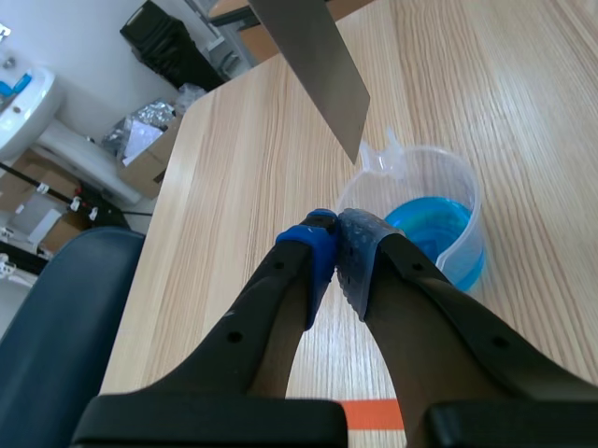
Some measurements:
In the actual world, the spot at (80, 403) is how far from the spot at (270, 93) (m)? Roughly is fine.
0.50 m
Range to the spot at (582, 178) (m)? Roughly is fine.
0.26 m
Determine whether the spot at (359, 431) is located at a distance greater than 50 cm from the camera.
No
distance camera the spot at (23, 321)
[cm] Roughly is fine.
47 cm
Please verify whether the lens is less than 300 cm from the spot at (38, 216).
Yes
